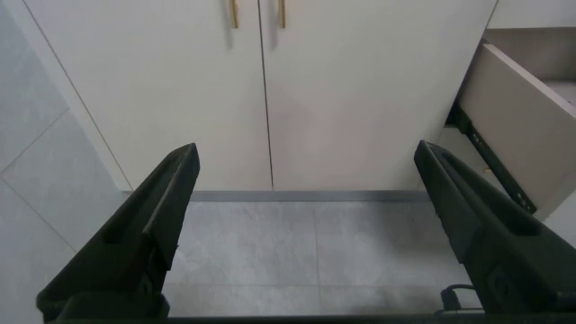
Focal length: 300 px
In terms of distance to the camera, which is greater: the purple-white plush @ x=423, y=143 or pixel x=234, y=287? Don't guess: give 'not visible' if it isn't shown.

not visible

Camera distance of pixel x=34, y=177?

56.0 cm

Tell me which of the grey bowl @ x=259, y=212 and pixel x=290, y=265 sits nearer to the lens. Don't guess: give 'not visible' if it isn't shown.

not visible

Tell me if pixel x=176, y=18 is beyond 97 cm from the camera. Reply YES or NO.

NO

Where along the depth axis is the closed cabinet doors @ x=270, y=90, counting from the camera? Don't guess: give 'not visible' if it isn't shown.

61.3 cm

